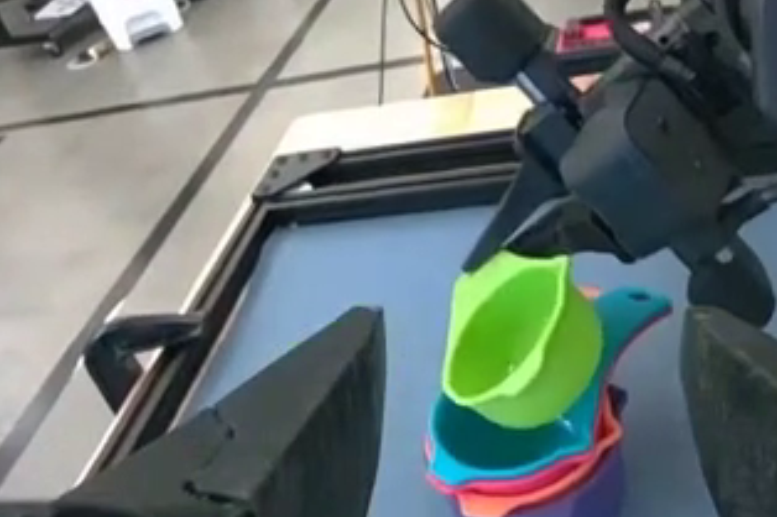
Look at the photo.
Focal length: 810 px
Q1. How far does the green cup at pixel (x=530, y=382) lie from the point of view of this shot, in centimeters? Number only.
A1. 29.9

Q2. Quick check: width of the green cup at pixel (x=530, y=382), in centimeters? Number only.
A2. 6.2

